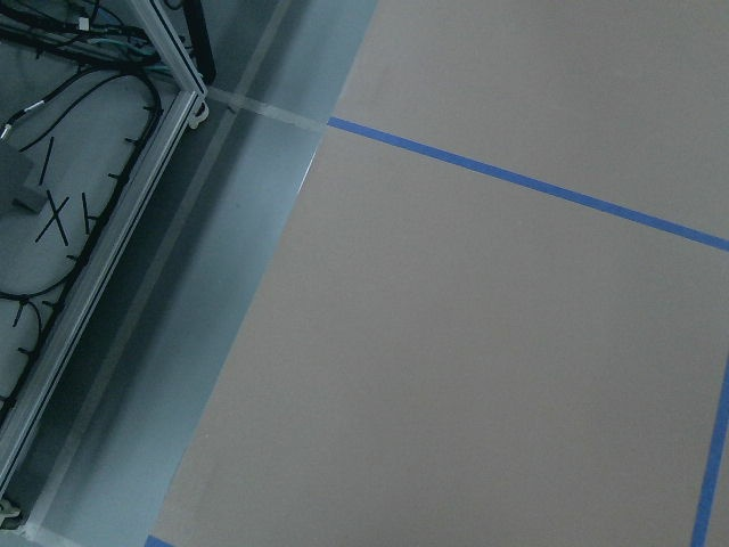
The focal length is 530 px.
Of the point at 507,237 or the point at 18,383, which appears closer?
the point at 507,237

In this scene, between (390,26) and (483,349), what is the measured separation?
32.9 cm

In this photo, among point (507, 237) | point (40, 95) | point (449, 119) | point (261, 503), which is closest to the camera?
point (261, 503)

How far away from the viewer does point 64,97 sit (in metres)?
1.313

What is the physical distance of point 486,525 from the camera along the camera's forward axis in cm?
41.3

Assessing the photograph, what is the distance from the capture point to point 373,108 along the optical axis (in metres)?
0.505

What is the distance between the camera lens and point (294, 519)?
16.55 inches

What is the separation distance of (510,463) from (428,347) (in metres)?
0.112

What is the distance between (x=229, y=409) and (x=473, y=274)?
0.780ft

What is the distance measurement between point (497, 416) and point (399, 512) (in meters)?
0.109

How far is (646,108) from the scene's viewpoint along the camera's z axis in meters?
0.493

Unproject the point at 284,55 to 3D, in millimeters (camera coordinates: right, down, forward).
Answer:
(-228, -624, 1498)

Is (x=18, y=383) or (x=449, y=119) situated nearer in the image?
(x=449, y=119)

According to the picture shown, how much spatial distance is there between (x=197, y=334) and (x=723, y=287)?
1.127 m

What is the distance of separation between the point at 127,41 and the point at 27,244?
54.5 cm

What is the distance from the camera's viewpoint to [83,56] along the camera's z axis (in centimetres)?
129.7

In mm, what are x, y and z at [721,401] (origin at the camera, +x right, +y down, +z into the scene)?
(290, 102, 427)

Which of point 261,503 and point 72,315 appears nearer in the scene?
point 261,503

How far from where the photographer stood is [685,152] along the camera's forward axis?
480 millimetres

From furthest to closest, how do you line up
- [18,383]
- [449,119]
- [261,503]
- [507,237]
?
[18,383] → [449,119] → [507,237] → [261,503]

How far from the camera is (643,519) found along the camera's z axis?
1.340 feet

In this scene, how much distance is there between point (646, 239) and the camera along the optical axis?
46.2cm

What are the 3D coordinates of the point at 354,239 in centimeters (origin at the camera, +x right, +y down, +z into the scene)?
(-0.9, -3.2, 47.4)
